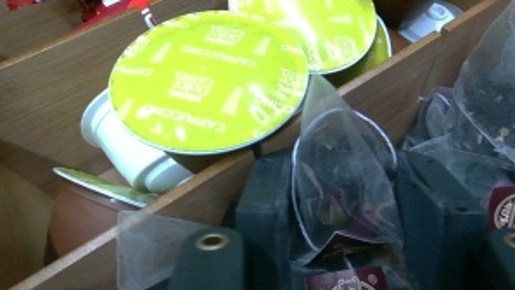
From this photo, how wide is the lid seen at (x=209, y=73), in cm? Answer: approx. 5 cm
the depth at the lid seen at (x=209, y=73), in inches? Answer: approx. 4 in
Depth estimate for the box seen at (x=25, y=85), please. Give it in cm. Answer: approx. 12 cm
